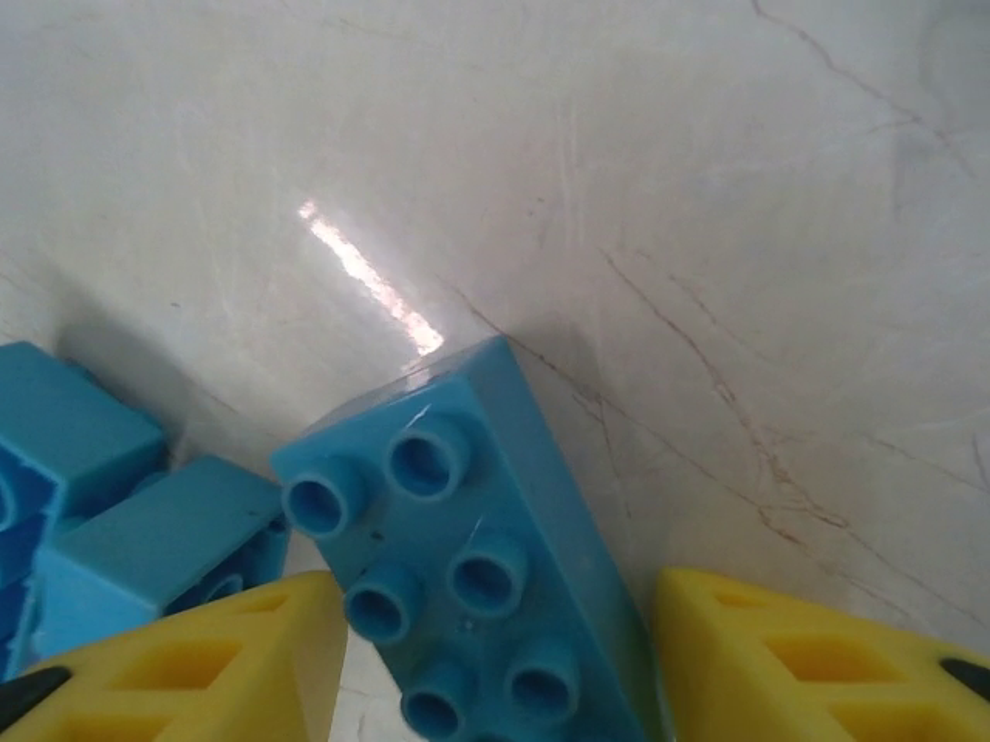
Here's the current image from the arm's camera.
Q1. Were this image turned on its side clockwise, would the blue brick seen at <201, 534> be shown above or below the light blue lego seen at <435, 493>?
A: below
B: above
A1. B

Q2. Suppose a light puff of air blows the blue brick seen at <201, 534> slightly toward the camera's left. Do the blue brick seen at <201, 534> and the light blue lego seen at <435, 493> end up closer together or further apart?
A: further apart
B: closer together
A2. A

